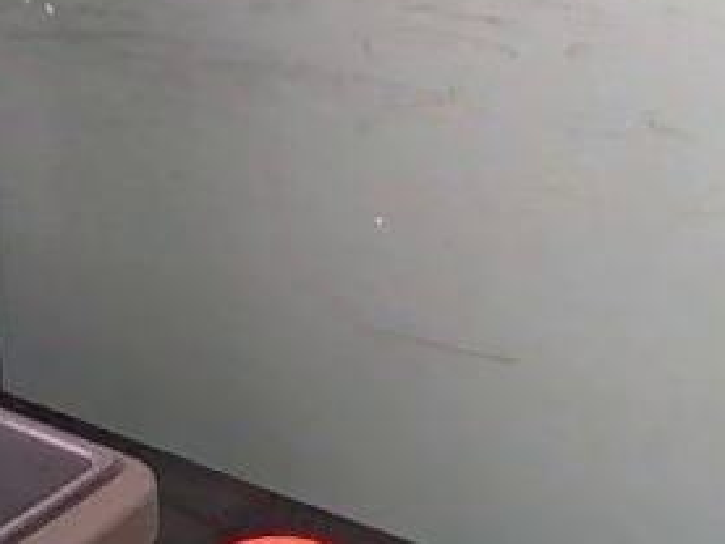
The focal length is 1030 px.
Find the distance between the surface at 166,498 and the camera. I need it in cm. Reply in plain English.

The distance from the camera to the surface at 166,498 is 49.8 centimetres.

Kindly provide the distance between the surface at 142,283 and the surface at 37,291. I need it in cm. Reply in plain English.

distance from the surface at 142,283 to the surface at 37,291 is roughly 13.6 centimetres

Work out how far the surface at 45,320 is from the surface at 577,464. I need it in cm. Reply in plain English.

Measured point to point, the surface at 45,320 and the surface at 577,464 are 51.2 centimetres apart.

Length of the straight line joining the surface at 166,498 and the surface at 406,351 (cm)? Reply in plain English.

Between the surface at 166,498 and the surface at 406,351, the distance is 33.4 centimetres.

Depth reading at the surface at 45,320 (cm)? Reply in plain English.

The surface at 45,320 lies at roughly 98.0 centimetres from the camera.

